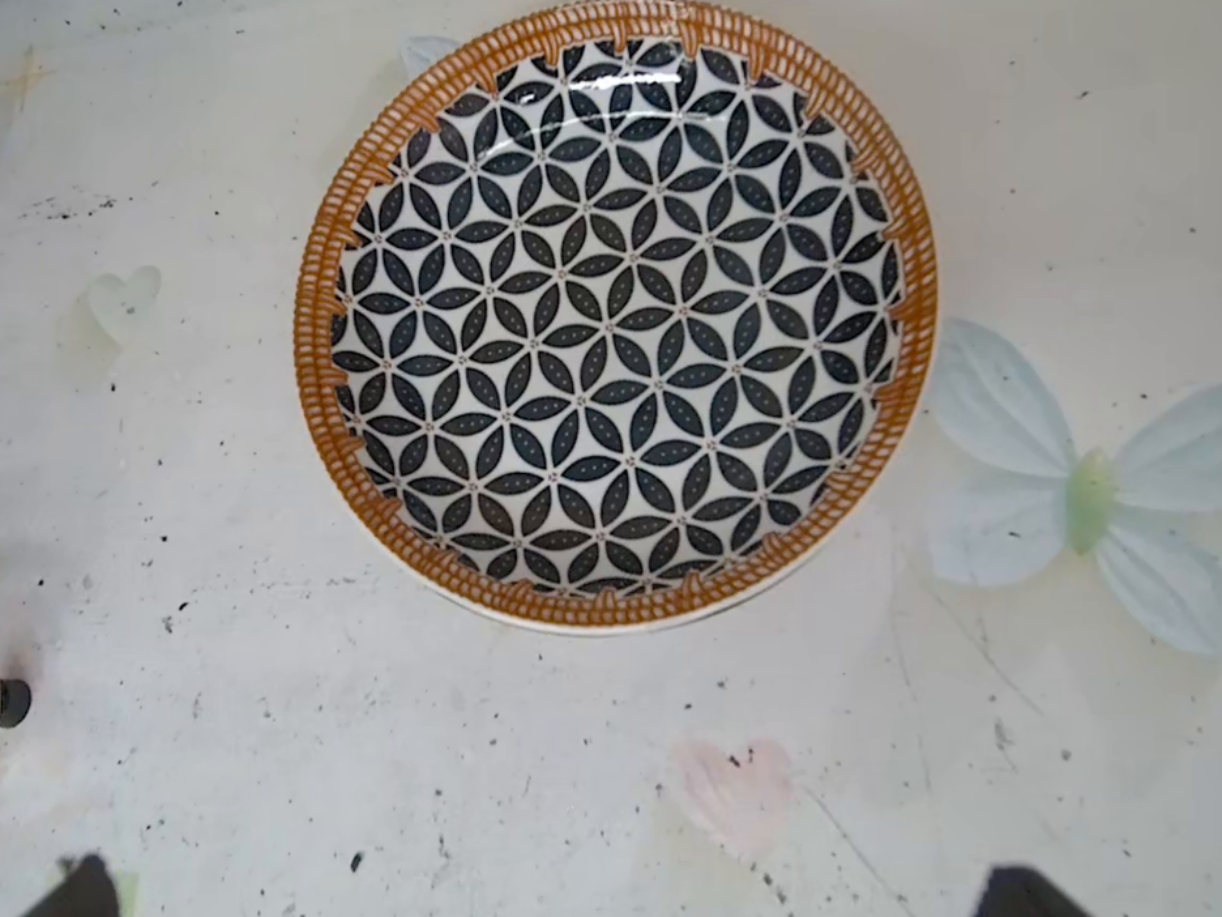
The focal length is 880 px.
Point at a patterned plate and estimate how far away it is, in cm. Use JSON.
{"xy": [615, 308], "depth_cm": 30.5}
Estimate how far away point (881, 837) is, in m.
0.26
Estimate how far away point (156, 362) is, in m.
0.35
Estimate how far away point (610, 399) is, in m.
0.29
